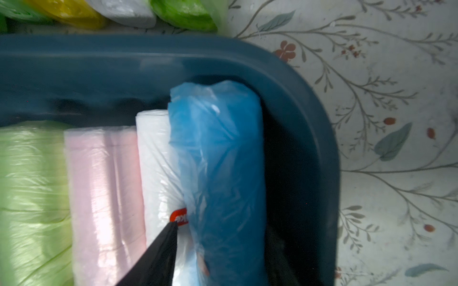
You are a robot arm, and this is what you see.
Q: Someone sees this photo directly on a screen. Which half, left or right, should they look at to find the yellow roll located at (72, 12)?
A) right B) left
A: B)
Q: Rotating the image by a half turn, which half holds the yellow roll located at (72, 12), right or left?
A) right B) left
A: A)
Q: Which side edge, left or right, would the dark teal storage box located at (80, 80) leave the frame through if it took the longest horizontal path out?
A) right B) left
A: A)
